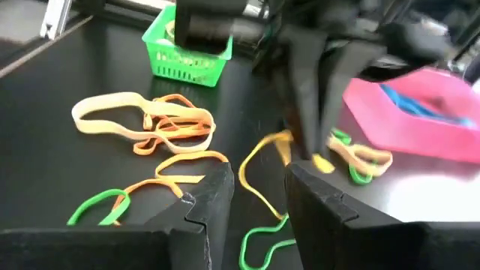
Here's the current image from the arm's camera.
With respect to the bright green basket seen at 178,64, the magenta basket seen at 399,131 is positioned to the right in the frame.
The vertical direction in the picture that takes the magenta basket seen at 399,131 to the bright green basket seen at 178,64 is up.
